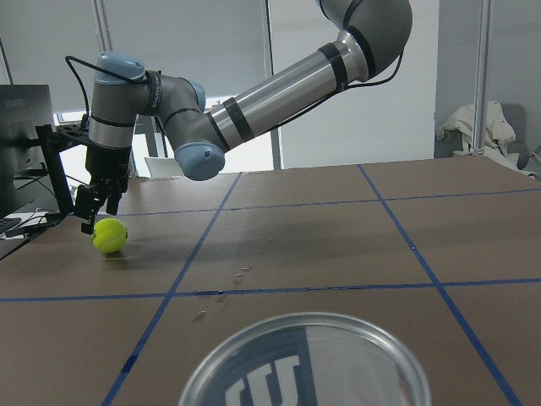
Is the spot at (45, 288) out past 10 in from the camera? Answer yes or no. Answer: Yes.
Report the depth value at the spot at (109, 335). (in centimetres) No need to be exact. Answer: 52 cm.
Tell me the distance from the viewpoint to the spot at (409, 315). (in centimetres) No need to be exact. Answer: 51 cm.
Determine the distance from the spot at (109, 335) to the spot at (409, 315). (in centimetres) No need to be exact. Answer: 39 cm.
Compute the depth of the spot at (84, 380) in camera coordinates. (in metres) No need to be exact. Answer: 0.44 m.
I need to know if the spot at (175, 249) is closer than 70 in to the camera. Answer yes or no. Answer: Yes.
